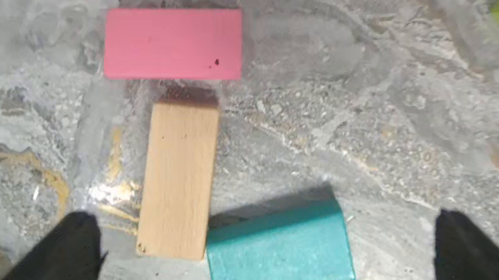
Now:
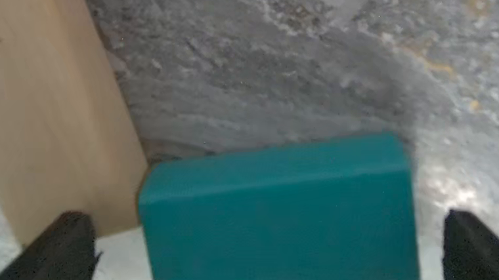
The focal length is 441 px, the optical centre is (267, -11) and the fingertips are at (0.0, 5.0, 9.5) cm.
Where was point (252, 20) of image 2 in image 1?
[276, 144]
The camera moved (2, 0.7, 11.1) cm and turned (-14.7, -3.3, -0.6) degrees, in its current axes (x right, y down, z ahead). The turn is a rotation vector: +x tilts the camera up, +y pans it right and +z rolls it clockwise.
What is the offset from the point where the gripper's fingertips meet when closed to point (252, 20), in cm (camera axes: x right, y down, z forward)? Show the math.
Same point in image 1: (276, 144)
Lens distortion: small
With the camera's turn undone = (276, 144) rotated by (14.7, 3.3, 0.6) degrees = (299, 25)
Shift in x = 299 - 252 = 47 px
Pixels from centre = 299 - 267 = 32 px
Depth = (focal length * move right - pixels from centre * move ahead) / shift = (441 * 2 - 32 * 11.1) / 47 = (882 - 355.2) / 47 = 526.8 / 47 = 11.2 cm
Right of the camera = (x - centre x) * depth / focal length = (252 - 267) * 11.2 / 441 = -0.4 cm
Down from the camera = (y - centre y) * depth / focal length = (20 - (-11)) * 11.2 / 441 = 0.8 cm
From the fingertips = (right, down, depth) - fingertips = (-0.4, 0.8, 11.2) - (0.0, 5.0, 9.5) = (-0.4, -4.2, 1.7) cm
If I closed now, would that point be between the fingertips? no
